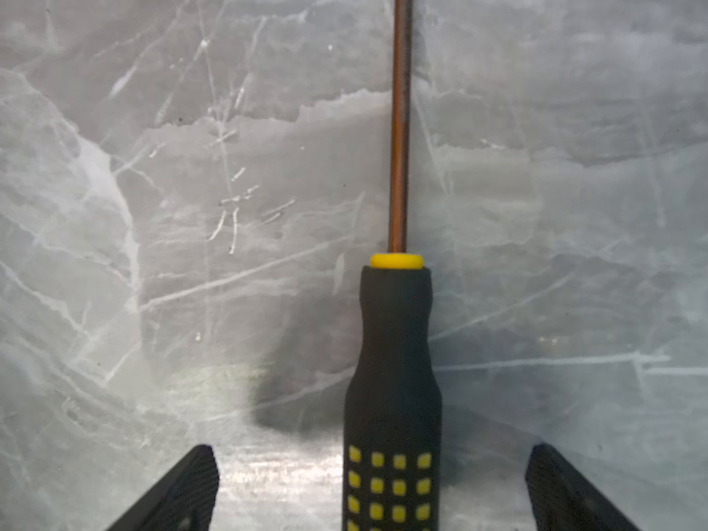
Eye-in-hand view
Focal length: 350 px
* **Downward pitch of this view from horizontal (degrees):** 78
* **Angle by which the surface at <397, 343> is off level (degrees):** 13
